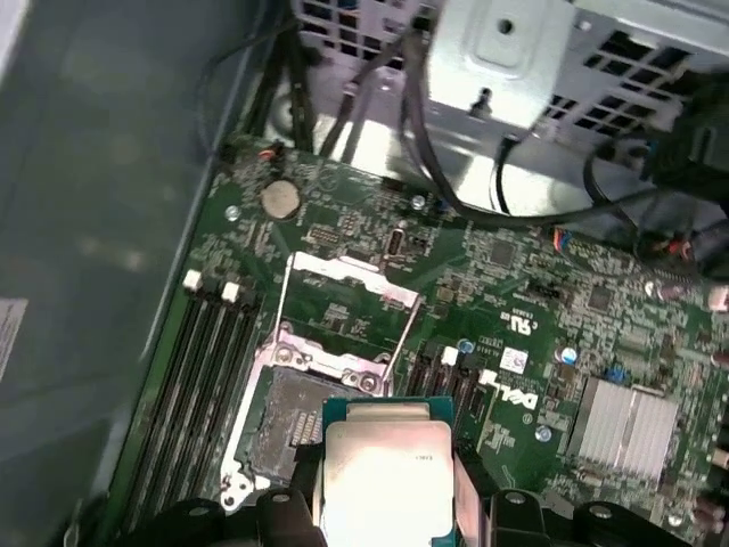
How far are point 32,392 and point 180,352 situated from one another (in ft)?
0.28

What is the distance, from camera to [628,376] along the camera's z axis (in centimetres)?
24.2

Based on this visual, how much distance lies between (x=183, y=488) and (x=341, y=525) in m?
0.13

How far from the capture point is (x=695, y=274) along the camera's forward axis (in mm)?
241

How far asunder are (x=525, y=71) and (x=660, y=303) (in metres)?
0.16

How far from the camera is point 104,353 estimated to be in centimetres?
19.6

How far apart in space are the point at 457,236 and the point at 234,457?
167mm

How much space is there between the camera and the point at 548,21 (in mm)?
168

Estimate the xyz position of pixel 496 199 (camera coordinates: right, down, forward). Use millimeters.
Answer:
(76, -45, 258)

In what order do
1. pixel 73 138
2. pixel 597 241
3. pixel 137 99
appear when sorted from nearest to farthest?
1. pixel 73 138
2. pixel 137 99
3. pixel 597 241

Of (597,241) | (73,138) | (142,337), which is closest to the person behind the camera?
(73,138)

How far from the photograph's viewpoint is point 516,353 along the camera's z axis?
0.794 ft

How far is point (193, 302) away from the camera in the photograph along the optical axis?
0.24m

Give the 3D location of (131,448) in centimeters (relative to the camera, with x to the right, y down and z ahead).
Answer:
(-12.2, 9.0, 23.7)

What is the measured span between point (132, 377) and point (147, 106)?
13.4 centimetres

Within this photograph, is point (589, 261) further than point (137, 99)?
Yes

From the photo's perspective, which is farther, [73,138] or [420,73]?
[420,73]

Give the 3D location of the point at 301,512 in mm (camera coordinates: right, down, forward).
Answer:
(-14, 52, 100)

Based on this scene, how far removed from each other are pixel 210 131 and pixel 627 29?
190 millimetres

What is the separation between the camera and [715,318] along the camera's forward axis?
9.63 inches

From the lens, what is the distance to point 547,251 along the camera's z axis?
246 mm

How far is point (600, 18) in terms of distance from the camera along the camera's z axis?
17.3cm

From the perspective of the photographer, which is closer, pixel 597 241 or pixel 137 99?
pixel 137 99
